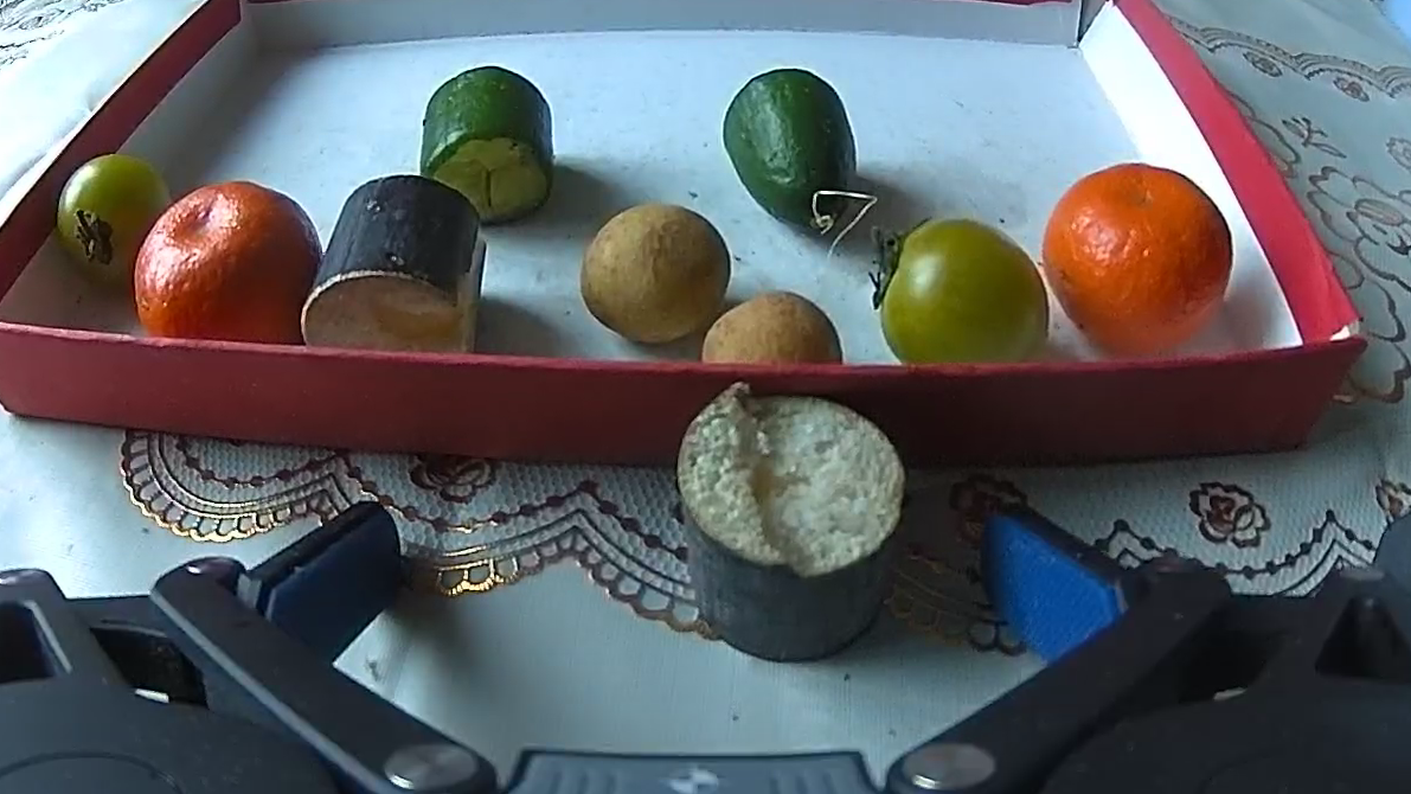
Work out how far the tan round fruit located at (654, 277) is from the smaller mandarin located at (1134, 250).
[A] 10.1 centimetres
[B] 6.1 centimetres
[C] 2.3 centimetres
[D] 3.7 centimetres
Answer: A
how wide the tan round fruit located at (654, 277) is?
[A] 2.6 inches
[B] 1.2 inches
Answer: B
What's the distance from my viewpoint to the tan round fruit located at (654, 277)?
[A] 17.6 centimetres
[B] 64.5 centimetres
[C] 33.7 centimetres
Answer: A
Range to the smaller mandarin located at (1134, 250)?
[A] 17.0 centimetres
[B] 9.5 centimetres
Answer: A
